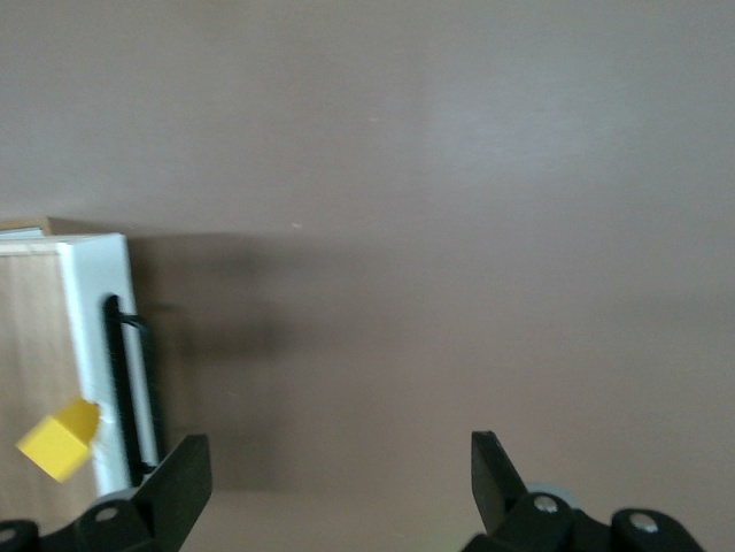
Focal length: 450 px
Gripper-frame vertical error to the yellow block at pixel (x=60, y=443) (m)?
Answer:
down 0.125
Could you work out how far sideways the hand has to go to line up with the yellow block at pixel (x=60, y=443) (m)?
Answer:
left 0.280
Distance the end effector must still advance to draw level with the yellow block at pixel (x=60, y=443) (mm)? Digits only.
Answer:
242
